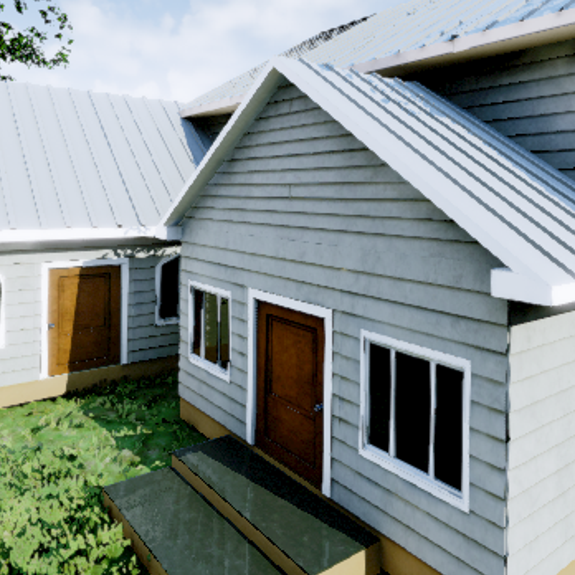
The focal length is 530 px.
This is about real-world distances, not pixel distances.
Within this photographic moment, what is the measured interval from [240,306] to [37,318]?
457 centimetres

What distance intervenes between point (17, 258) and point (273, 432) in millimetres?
5751

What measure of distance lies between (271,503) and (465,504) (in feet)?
7.96

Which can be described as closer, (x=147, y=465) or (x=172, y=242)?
(x=147, y=465)

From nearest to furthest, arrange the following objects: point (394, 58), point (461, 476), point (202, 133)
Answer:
point (461, 476) → point (394, 58) → point (202, 133)

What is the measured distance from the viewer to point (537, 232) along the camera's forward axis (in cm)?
500

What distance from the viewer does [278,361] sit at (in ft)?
24.8

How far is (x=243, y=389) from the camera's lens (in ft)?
26.8

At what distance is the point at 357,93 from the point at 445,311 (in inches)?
117

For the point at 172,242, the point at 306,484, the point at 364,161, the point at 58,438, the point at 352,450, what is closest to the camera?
the point at 364,161

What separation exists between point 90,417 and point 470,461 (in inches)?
275

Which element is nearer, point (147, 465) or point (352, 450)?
point (352, 450)

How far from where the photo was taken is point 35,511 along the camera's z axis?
6.99m

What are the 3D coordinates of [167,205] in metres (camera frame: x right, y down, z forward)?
(-2.65, -1.84, 11.36)

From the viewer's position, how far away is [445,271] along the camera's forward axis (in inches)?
206

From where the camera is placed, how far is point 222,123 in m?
13.4

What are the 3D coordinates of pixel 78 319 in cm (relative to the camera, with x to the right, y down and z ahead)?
(-423, 59, 1068)

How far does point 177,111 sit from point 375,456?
1099 cm

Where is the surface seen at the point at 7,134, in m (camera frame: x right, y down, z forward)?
(-5.92, -3.22, 10.42)

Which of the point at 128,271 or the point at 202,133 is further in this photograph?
the point at 202,133

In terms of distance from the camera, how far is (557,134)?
7.10m

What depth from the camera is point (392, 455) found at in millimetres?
6077

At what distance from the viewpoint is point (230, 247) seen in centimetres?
810
